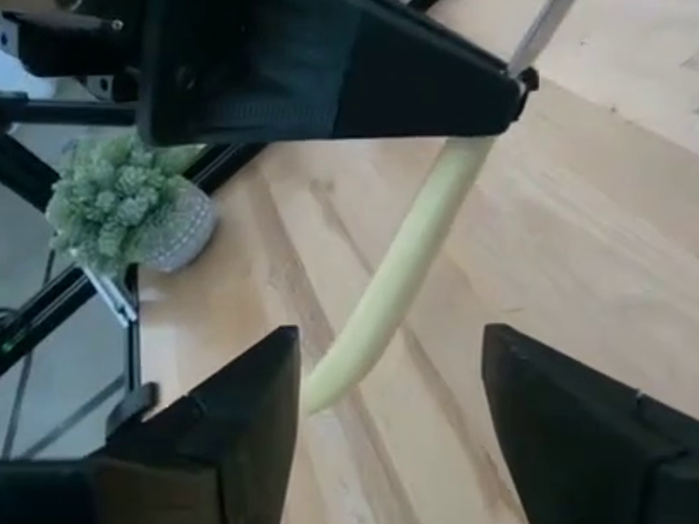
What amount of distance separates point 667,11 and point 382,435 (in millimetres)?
347

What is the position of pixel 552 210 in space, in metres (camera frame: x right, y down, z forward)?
(0.124, -0.032, 0.344)

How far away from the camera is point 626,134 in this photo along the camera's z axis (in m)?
0.345

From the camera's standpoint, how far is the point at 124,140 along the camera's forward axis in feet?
1.651

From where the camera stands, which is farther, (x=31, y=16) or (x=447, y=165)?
(x=447, y=165)

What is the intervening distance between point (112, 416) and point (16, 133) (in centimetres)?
30.7

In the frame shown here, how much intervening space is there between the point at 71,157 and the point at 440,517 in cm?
44.4

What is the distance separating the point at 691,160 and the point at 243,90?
0.920 feet

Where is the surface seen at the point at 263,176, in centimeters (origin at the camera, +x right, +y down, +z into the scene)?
(-9.1, -9.1, 58.5)

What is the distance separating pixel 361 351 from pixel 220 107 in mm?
72

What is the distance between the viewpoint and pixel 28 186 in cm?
55.5

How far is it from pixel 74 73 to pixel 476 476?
0.248m

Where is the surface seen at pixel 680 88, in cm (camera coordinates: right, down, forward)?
(20.3, -10.7, 34.2)

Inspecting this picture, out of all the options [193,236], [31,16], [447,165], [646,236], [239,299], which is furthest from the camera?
[193,236]

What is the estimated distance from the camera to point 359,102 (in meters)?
0.122

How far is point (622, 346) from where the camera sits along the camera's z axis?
27.3cm

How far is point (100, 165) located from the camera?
47.7cm

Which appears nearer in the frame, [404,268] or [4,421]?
[404,268]

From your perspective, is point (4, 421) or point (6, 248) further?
point (6, 248)

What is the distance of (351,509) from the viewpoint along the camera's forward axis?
0.304 m

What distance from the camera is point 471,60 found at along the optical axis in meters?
0.116

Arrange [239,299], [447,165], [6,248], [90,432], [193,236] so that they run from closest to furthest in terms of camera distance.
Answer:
[447,165], [239,299], [193,236], [90,432], [6,248]

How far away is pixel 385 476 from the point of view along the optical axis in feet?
0.998
